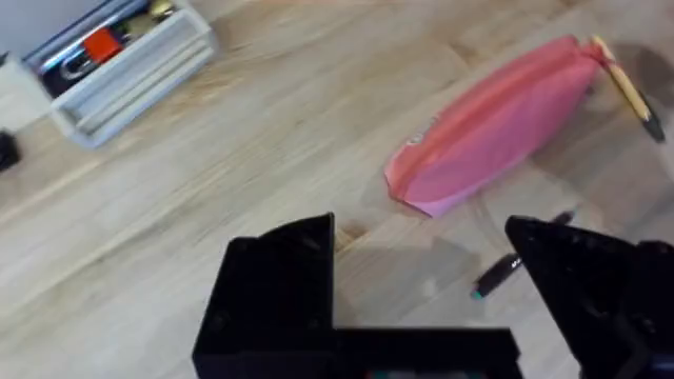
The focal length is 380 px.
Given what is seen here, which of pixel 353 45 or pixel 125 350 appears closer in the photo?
pixel 125 350

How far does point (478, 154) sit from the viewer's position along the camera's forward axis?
349 millimetres

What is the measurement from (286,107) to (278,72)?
48mm

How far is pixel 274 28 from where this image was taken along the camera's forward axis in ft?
1.532

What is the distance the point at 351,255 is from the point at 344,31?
269 mm

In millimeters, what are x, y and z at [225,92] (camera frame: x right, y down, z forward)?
(-126, -118, 448)

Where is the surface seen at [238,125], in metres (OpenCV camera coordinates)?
(-0.109, -0.077, 0.438)

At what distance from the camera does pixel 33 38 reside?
405mm

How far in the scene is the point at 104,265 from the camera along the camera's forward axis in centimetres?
40.4

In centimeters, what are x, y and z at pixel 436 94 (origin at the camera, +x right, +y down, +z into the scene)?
(11.8, -11.4, 44.2)

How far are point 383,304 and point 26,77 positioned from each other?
1.469ft

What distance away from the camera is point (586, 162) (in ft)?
1.376

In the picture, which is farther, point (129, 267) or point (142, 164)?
point (142, 164)

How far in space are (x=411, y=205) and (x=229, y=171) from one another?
0.203m

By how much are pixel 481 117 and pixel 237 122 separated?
26.1 cm

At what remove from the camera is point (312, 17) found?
47.0 cm

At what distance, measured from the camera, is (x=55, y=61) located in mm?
421

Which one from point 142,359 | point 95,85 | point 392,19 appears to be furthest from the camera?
point 392,19

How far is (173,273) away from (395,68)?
0.336 m

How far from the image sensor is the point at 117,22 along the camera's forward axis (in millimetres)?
436

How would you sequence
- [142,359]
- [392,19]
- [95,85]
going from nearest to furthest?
[142,359] → [95,85] → [392,19]

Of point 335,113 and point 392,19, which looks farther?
point 392,19

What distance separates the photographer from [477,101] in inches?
13.58
